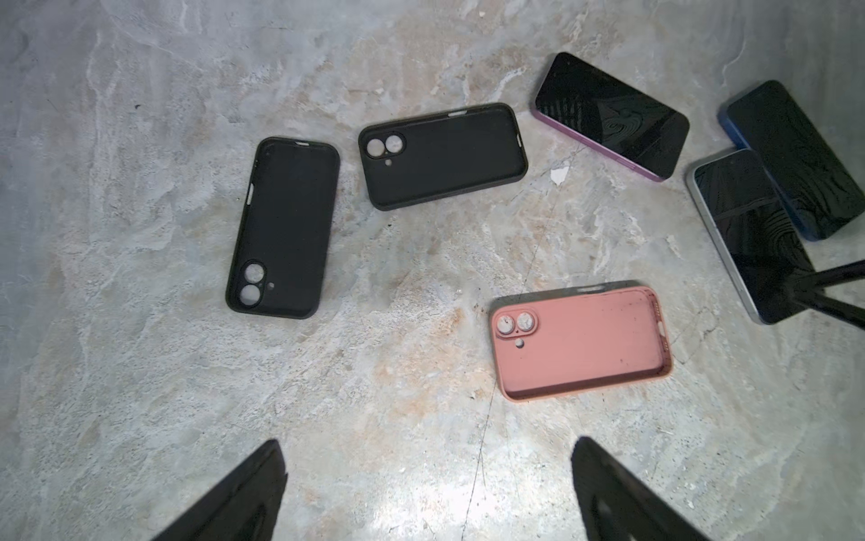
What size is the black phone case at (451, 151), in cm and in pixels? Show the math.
True span ≈ 15.2 cm
Endpoints: (364, 171), (520, 136)
Span in the image = √((520 − 364)² + (171 − 136)²) = 160 px
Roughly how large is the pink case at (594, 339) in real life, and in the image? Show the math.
True span ≈ 15.4 cm
Endpoints: (494, 356), (665, 328)
Span in the image = √((665 − 494)² + (356 − 328)²) = 173 px
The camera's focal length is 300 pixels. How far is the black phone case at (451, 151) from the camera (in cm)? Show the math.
Distance = focal length × true span ÷ span in the image = 300 × 15.2 ÷ 160 = 28.5 cm
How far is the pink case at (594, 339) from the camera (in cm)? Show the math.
Distance = focal length × true span ÷ span in the image = 300 × 15.4 ÷ 173 = 26.7 cm
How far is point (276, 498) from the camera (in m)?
0.089
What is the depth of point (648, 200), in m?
0.289
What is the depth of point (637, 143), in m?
0.289
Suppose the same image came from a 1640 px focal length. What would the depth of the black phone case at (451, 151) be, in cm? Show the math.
Distance = focal length × true span ÷ span in the image = 1640 × 15.2 ÷ 160 = 155.8 cm
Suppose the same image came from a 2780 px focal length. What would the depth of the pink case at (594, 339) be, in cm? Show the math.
Distance = focal length × true span ÷ span in the image = 2780 × 15.4 ÷ 173 = 247.5 cm
